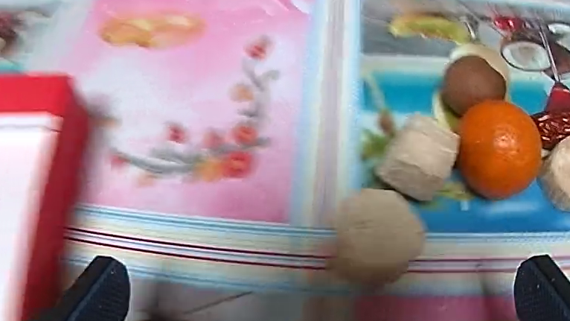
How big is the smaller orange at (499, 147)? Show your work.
True size ≈ 3.2 cm
Endpoints: (499, 100), (499, 198)
Size in pixels = 198 - 100 = 98 px
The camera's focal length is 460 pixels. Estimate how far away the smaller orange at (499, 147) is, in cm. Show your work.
Distance from the camera = focal length · true size / size in pixels = 460 · 3.2 / 98 = 15.0 cm
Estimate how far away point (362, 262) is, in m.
0.126
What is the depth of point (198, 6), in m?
0.219
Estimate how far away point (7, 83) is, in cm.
14.9
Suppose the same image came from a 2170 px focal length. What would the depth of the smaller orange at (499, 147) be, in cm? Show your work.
Distance from the camera = focal length · true size / size in pixels = 2170 · 3.2 / 98 = 70.9 cm
